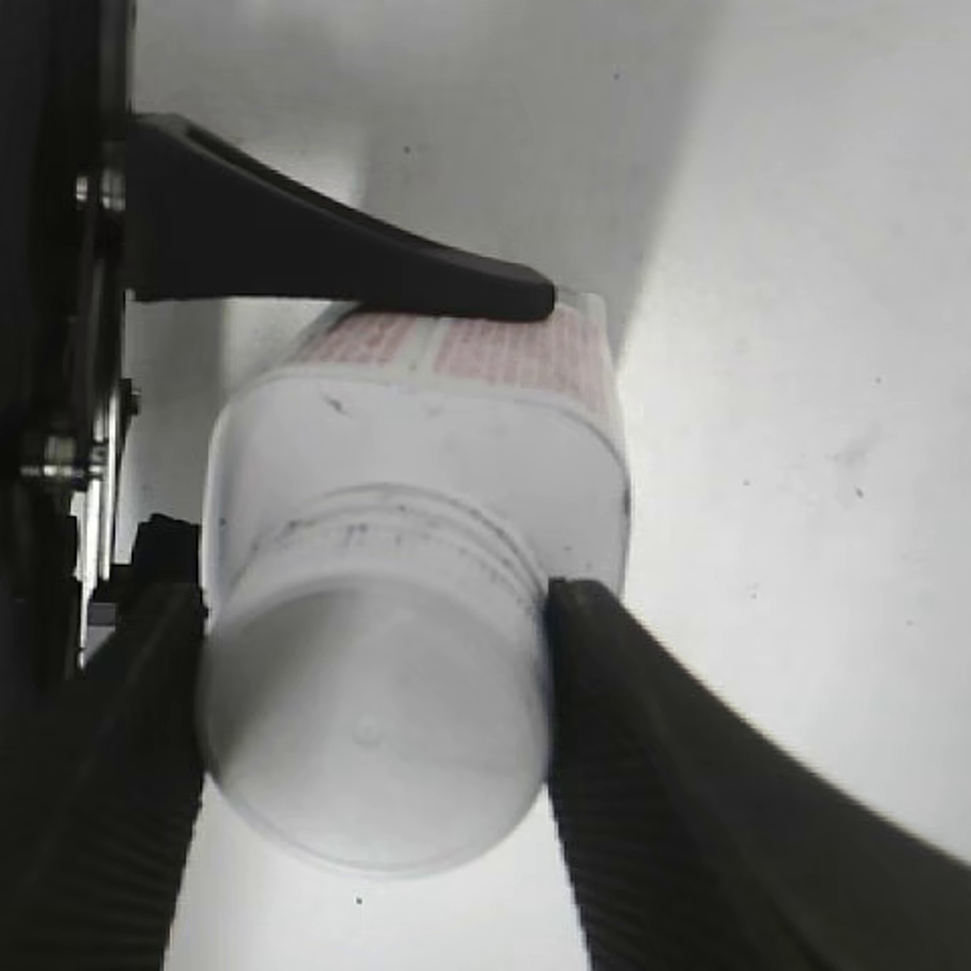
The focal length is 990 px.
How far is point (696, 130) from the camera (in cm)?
19.5
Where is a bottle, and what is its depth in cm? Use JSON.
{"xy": [421, 466], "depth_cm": 11.9}
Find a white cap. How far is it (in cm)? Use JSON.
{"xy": [377, 696], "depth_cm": 10.1}
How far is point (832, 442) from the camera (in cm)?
21.0
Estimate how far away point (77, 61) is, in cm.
13.6
